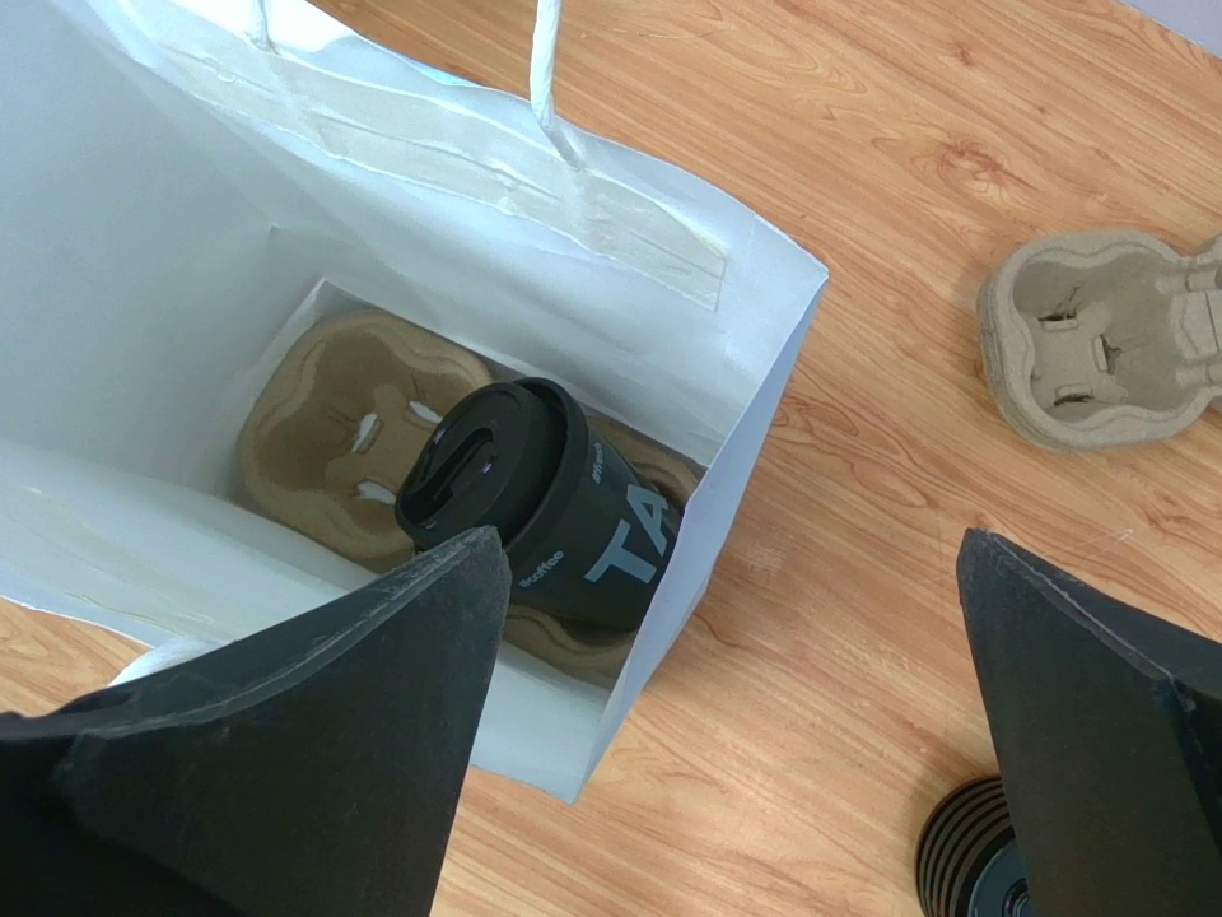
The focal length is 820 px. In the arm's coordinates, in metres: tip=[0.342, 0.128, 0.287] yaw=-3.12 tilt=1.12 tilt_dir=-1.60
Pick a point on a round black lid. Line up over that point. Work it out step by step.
Round black lid: pixel (472, 459)
Going straight down, the gripper lands at: (724, 560)
Gap right in the picture ≈ -0.084 m
Gap up in the picture ≈ 0.055 m
Picture right, in the arm's axes = (cos(yaw), sin(yaw)) = (cos(-3.12), sin(-3.12)) = (-1.000, -0.022)
Picture up, in the arm's axes = (-sin(yaw), cos(yaw)) = (0.022, -1.000)
Move = gap right × picture right + gap up × picture up = -0.084 × (-1.000, -0.022) + 0.055 × (0.022, -1.000) = (0.085, -0.053) m
New position = tip + move = (0.342, 0.128) + (0.085, -0.053) = (0.427, 0.075) m
Distance to move = √(0.085² + (-0.053)²) = 0.100 m
Lined up before the move (within 0.02 m)? 0.100 ≥ 0.02, so no
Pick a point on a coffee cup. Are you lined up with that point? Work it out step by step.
Coffee cup: pixel (554, 512)
Going straight down, the gripper lands at: (724, 560)
Gap right in the picture ≈ -0.049 m
Gap up in the picture ≈ 0.030 m
Picture right, in the arm's axes = (cos(yaw), sin(yaw)) = (cos(-3.12), sin(-3.12)) = (-1.000, -0.022)
Picture up, in the arm's axes = (-sin(yaw), cos(yaw)) = (0.022, -1.000)
Move = gap right × picture right + gap up × picture up = -0.049 × (-1.000, -0.022) + 0.030 × (0.022, -1.000) = (0.050, -0.029) m
New position = tip + move = (0.342, 0.128) + (0.050, -0.029) = (0.392, 0.099) m
Distance to move = √(0.050² + (-0.029)²) = 0.058 m
Lined up (within 0.02 m)? 0.058 ≥ 0.02, so no
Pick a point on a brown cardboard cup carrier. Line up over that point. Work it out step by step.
Brown cardboard cup carrier: pixel (337, 417)
Going straight down, the gripper lands at: (724, 560)
Gap right in the picture ≈ -0.168 m
Gap up in the picture ≈ 0.093 m
Picture right, in the arm's axes = (cos(yaw), sin(yaw)) = (cos(-3.12), sin(-3.12)) = (-1.000, -0.022)
Picture up, in the arm's axes = (-sin(yaw), cos(yaw)) = (0.022, -1.000)
Move = gap right × picture right + gap up × picture up = -0.168 × (-1.000, -0.022) + 0.093 × (0.022, -1.000) = (0.170, -0.089) m
New position = tip + move = (0.342, 0.128) + (0.170, -0.089) = (0.512, 0.039) m
Distance to move = √(0.170² + (-0.089)²) = 0.192 m
Lined up before the move (within 0.02 m)? 0.192 ≥ 0.02, so no
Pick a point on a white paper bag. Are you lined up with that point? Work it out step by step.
White paper bag: pixel (143, 268)
Going straight down, the gripper lands at: (724, 560)
Gap right in the picture ≈ -0.187 m
Gap up in the picture ≈ 0.107 m
Picture right, in the arm's axes = (cos(yaw), sin(yaw)) = (cos(-3.12), sin(-3.12)) = (-1.000, -0.022)
Picture up, in the arm's axes = (-sin(yaw), cos(yaw)) = (0.022, -1.000)
Move = gap right × picture right + gap up × picture up = -0.187 × (-1.000, -0.022) + 0.107 × (0.022, -1.000) = (0.189, -0.103) m
New position = tip + move = (0.342, 0.128) + (0.189, -0.103) = (0.531, 0.025) m
Distance to move = √(0.189² + (-0.103)²) = 0.215 m
Lined up (within 0.02 m)? 0.215 ≥ 0.02, so no
